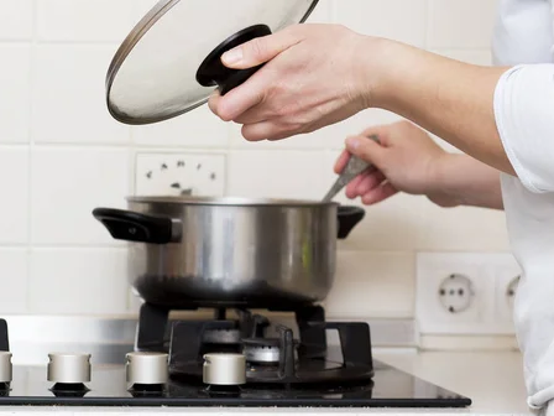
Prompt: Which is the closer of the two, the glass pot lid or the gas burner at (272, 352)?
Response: The glass pot lid.

